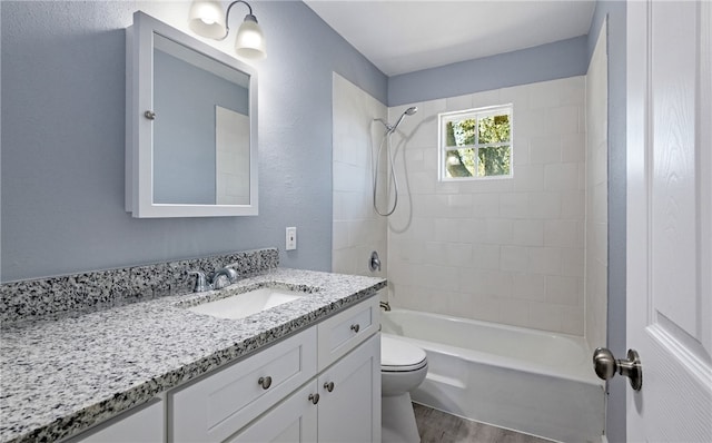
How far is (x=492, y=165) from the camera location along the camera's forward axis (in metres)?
2.72

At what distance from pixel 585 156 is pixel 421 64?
1.38 metres

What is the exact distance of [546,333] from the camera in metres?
2.46

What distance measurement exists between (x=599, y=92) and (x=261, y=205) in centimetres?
188

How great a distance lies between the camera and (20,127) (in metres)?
0.92

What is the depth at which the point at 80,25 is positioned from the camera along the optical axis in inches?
41.2

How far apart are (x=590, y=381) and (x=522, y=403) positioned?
0.37 metres

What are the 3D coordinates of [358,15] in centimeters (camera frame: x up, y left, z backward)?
(125, -2, -213)

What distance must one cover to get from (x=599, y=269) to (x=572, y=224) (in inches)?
23.6

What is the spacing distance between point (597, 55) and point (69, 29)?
7.72 feet

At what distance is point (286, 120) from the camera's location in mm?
1883

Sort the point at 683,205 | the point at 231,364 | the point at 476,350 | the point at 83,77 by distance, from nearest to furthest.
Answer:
the point at 683,205 < the point at 231,364 < the point at 83,77 < the point at 476,350

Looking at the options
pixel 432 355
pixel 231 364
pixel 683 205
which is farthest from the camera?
pixel 432 355

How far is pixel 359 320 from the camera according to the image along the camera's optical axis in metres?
1.34

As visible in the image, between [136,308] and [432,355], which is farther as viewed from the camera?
[432,355]

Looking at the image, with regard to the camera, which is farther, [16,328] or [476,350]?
[476,350]

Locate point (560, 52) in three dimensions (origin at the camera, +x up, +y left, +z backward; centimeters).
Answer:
(116, -141, -243)

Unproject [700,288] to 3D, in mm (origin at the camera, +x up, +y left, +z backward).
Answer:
(-80, -410, -420)

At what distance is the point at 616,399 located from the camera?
1.48m

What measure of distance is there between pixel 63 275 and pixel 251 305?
2.01 feet

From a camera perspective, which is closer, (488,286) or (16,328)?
(16,328)

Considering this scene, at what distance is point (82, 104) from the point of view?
1048mm

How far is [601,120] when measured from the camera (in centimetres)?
184
